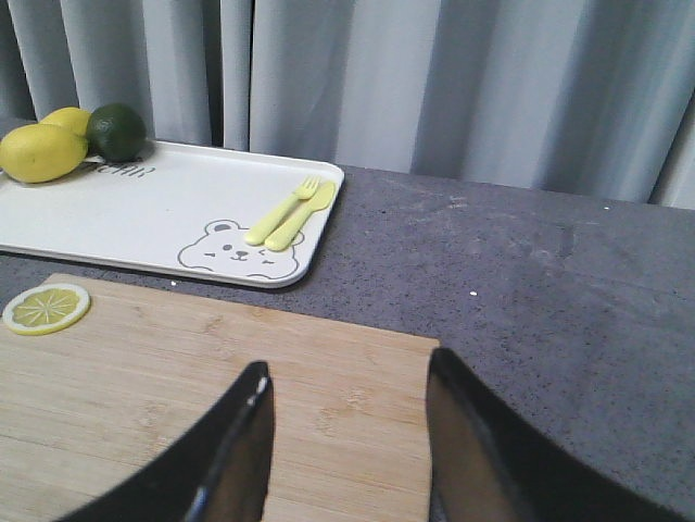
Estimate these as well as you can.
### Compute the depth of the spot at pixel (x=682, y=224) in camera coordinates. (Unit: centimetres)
62.5

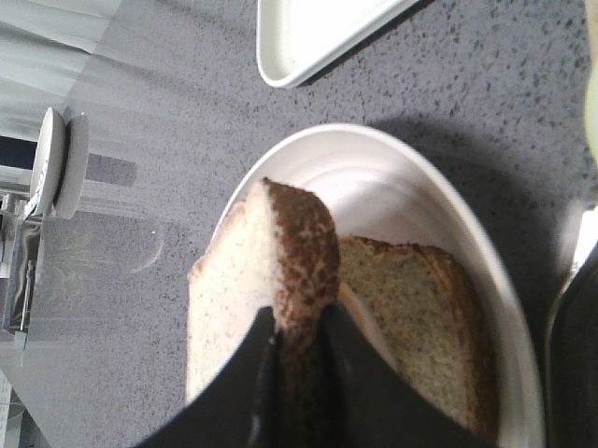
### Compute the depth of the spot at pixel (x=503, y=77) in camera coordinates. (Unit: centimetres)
15.3

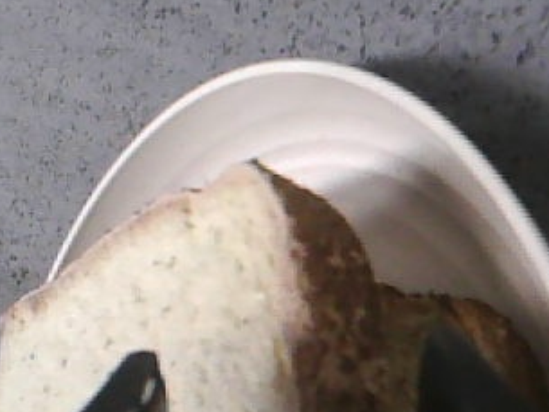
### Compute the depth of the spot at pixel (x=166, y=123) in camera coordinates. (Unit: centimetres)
22.2

